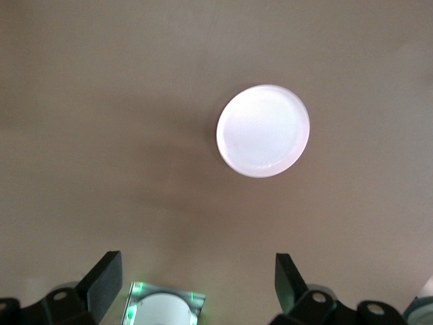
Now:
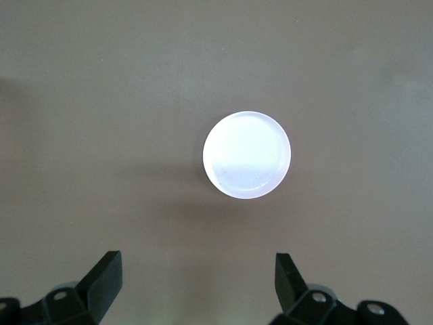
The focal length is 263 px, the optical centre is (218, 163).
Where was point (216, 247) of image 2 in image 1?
[209, 215]
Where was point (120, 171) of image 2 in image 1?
[125, 119]
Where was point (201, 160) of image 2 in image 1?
[215, 126]
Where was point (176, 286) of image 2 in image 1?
[161, 243]
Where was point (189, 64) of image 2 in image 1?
[226, 17]
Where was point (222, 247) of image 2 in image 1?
[214, 216]
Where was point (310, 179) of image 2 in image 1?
[318, 169]
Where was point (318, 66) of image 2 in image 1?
[363, 54]
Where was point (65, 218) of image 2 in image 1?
[57, 155]
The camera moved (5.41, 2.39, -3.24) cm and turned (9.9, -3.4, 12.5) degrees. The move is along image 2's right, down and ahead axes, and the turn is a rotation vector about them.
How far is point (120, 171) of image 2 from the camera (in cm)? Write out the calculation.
In image 1: (125, 119)
Lens distortion: small
With the camera's turn undone = (125, 119) rotated by (-9.9, 3.4, -12.5) degrees = (141, 184)
Shift in x = 141 - 120 = 21 px
Pixels from centre = 141 - 218 = -77 px
Depth = (focal length * move right - pixels from centre * move ahead) / shift = (263 * 5.41 - (-77) * (-3.24)) / 21 = (1422.83 - 249.48) / 21 = 1173.35 / 21 = 55.9 cm
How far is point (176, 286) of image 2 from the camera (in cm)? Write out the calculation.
In image 1: (161, 243)
Lens distortion: small
With the camera's turn undone = (161, 243) rotated by (-9.9, 3.4, -12.5) degrees = (198, 304)
Shift in x = 198 - 176 = 22 px
Pixels from centre = 198 - 218 = -20 px
Depth = (focal length * move right - pixels from centre * move ahead) / shift = (263 * 5.41 - (-20) * (-3.24)) / 22 = (1422.83 - 64.8) / 22 = 1358.03 / 22 = 61.7 cm
